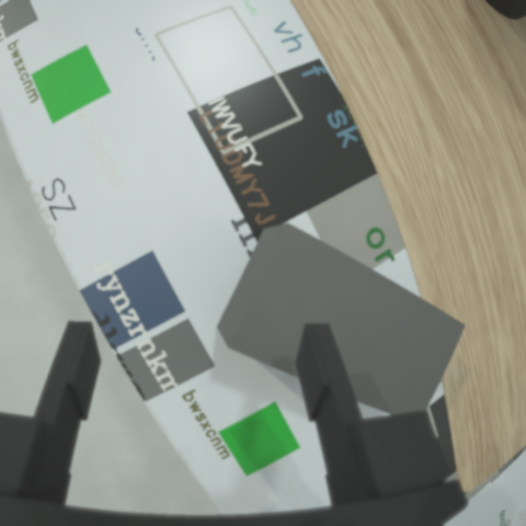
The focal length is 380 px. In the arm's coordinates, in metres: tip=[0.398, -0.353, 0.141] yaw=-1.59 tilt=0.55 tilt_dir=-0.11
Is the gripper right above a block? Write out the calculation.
Block: at (359, 312)
Going straight down, the gripper lands at: (190, 312)
Offset right in the image: about 0.051 m
Offset up in the image: about 0.004 m
Image right, in the arm's axes = (cos(yaw), sin(yaw)) = (cos(-1.59), sin(-1.59)) = (-0.019, -1.000)
Image up, in the arm's axes = (-sin(yaw), cos(yaw)) = (1.000, -0.019)
Move = offset right * image right + offset up * image up = 0.051 * (-0.019, -1.000) + 0.004 * (1.000, -0.019) = (0.003, -0.051) m
Goal = tip + move = (0.398, -0.353) + (0.003, -0.051) = (0.401, -0.404) m
Distance to move = sqrt(0.003^2 + (-0.051)^2) = 0.051 m
Lined up (within 0.02 m)? 0.051 >= 0.02, so no
